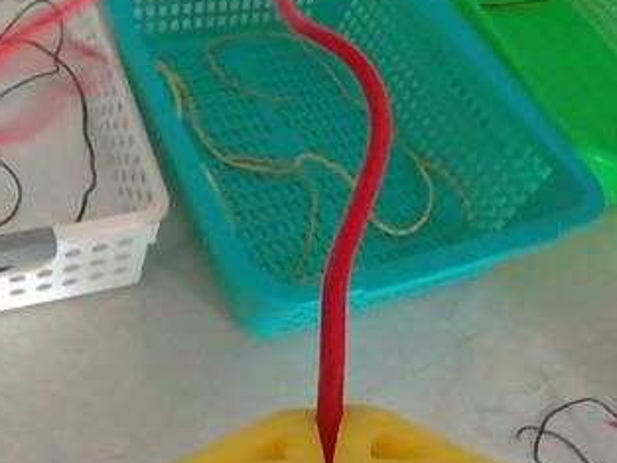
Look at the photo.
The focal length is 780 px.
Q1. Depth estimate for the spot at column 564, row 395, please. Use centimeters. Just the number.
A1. 52.3

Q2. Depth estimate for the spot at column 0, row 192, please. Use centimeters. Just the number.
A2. 50.5

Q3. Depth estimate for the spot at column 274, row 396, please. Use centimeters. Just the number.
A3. 46.9

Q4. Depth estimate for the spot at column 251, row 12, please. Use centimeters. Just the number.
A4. 65.6

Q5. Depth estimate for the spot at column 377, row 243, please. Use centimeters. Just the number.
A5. 55.5

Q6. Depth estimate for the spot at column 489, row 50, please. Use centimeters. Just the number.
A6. 56.5

